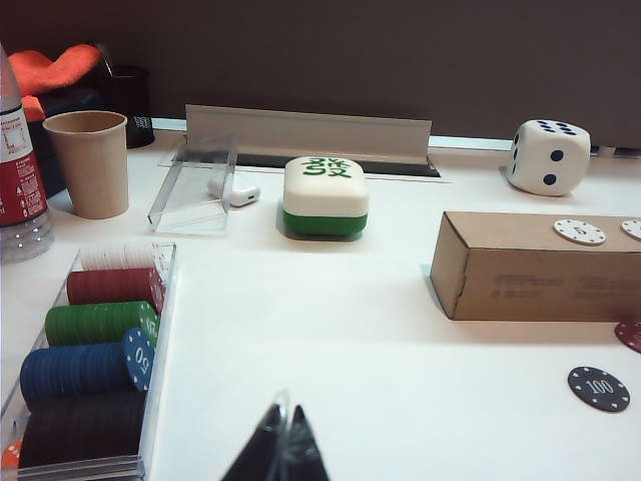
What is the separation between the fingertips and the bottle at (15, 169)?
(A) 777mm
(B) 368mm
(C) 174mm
(B) 368mm
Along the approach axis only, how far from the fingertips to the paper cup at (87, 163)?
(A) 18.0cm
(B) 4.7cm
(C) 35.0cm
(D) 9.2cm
(C) 35.0cm
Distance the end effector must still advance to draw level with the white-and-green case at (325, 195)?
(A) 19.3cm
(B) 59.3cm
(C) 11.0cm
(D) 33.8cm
(D) 33.8cm
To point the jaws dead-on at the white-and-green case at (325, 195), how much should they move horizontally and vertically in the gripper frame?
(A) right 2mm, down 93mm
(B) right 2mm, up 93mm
(A) right 2mm, down 93mm
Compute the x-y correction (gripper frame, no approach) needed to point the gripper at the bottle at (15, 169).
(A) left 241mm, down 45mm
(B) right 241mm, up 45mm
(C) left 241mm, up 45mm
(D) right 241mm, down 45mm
(A) left 241mm, down 45mm
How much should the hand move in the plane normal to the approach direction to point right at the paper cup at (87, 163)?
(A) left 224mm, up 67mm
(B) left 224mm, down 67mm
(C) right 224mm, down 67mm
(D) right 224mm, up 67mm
(B) left 224mm, down 67mm
